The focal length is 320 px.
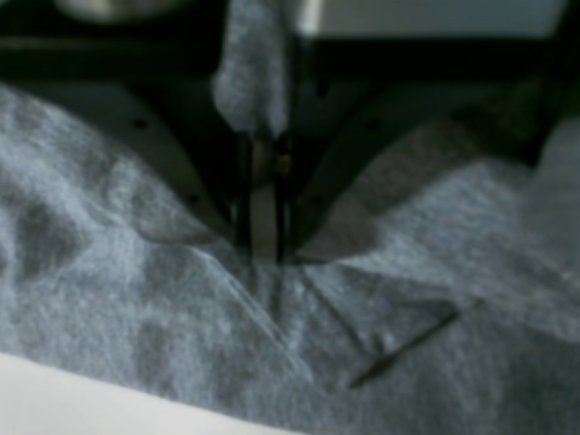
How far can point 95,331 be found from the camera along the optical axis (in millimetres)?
136

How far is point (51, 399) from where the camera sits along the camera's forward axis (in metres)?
0.15

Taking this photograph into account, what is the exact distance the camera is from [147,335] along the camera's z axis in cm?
13.2

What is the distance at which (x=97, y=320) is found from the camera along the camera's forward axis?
0.14 m

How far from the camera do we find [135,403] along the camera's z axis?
141 millimetres

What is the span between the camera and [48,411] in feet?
0.49
